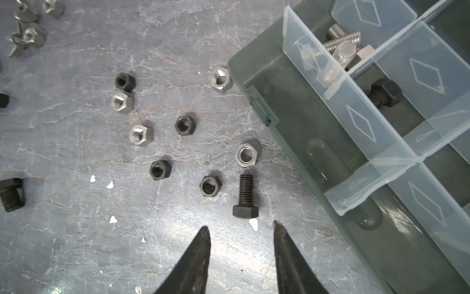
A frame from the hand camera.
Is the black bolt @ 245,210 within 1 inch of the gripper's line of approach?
no

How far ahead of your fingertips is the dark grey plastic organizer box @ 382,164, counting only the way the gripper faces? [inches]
1.9

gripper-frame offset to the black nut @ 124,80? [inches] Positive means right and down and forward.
[-6.1, -2.2, 6.9]

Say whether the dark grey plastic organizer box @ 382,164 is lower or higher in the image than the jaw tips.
higher

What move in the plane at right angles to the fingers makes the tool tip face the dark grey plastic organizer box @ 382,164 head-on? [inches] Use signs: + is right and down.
[4.6, -0.4]

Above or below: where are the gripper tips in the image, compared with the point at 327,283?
above

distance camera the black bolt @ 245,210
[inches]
6.3

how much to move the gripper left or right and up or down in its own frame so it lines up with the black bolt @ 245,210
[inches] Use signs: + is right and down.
[0.2, 1.6]

